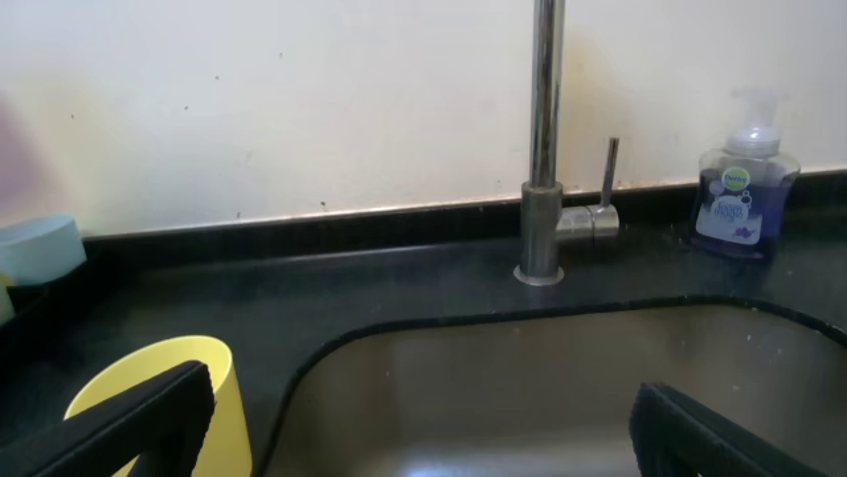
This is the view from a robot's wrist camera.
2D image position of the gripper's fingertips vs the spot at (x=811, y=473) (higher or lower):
Higher.
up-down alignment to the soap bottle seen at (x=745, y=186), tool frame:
Down: 7.0 centimeters.
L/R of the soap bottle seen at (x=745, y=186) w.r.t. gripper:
Right.
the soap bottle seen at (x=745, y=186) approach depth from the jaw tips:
32.1 centimeters.
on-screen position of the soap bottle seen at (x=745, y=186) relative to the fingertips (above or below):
Above.
